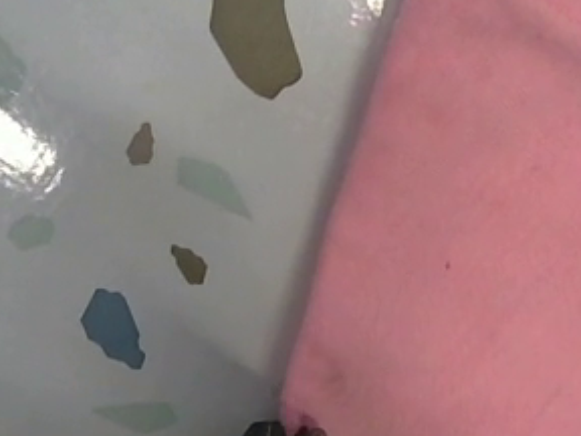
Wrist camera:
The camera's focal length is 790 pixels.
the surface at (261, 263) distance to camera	5 inches
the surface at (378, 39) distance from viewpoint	5 inches
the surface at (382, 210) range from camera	5 inches
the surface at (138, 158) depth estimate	5 inches
